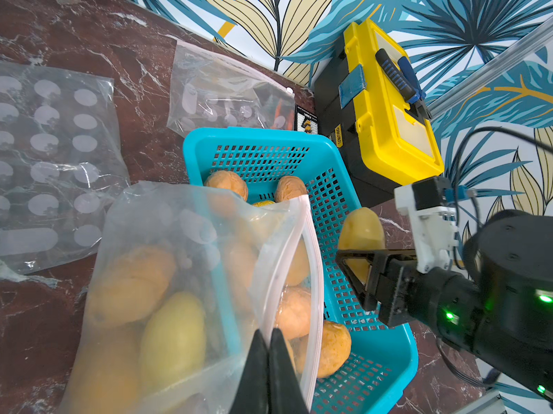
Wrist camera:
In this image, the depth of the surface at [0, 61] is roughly 10.9 inches.
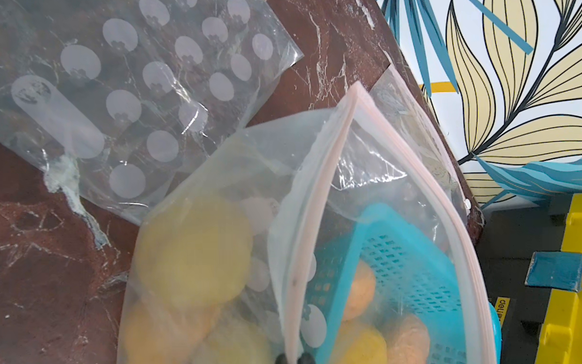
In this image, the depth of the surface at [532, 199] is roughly 23.1 inches.
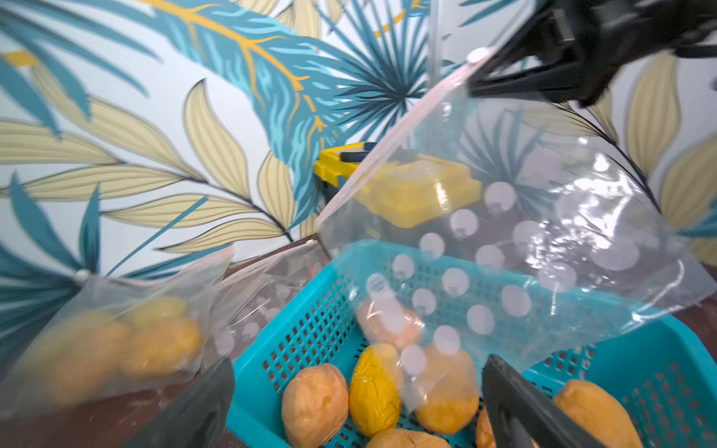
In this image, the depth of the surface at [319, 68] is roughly 22.8 inches.
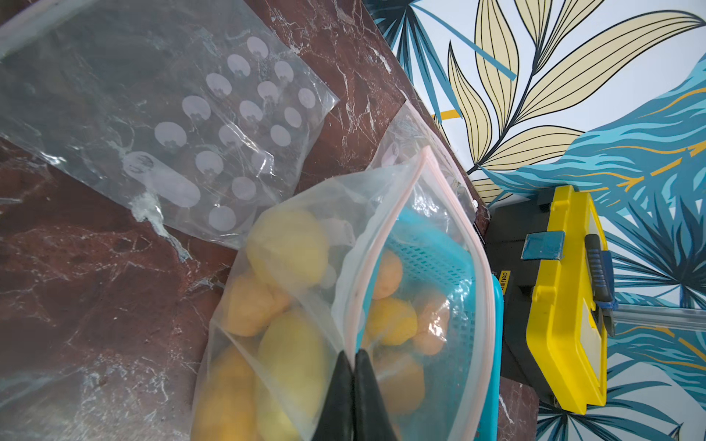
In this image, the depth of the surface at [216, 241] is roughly 9.9 inches.
